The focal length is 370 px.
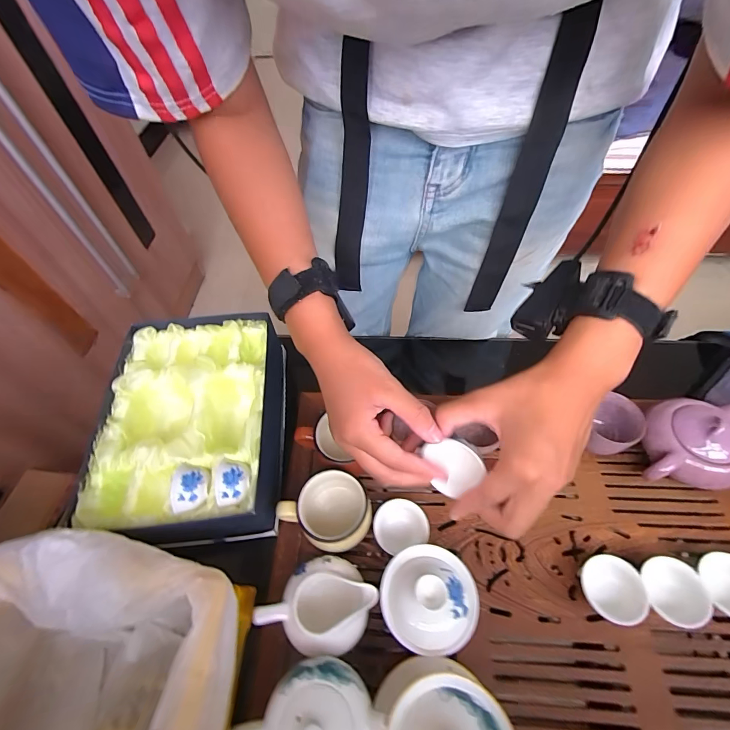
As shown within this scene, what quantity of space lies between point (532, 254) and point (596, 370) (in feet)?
0.66

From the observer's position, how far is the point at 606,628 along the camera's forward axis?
1.117 ft

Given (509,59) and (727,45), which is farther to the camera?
(509,59)

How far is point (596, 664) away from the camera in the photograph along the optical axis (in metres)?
0.34

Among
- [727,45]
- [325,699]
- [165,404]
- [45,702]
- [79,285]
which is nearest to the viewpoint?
[727,45]

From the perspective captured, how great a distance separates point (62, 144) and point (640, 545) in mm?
1249

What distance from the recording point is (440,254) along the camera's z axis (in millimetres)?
453

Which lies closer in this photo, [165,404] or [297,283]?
[297,283]

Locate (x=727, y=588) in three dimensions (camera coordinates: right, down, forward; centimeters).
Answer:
(33.4, 20.5, 33.7)

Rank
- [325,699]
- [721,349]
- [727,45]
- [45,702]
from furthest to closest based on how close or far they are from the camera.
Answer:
[721,349] → [45,702] → [325,699] → [727,45]

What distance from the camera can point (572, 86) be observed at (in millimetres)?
295

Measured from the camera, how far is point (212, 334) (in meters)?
0.47

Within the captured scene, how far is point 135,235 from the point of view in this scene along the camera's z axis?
3.437 feet

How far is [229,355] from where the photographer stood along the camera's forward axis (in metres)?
0.45

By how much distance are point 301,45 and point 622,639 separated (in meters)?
0.62

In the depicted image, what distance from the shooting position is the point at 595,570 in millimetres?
348

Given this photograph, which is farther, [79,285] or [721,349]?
[79,285]

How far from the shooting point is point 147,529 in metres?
0.34

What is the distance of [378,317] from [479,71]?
12.53 inches

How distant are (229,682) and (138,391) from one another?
12.24 inches

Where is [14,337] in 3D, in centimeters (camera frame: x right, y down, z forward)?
(-70.8, -5.6, 73.7)

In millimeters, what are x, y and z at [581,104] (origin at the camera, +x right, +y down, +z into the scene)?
(179, -215, 302)

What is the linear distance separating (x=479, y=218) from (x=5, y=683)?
60.4 centimetres
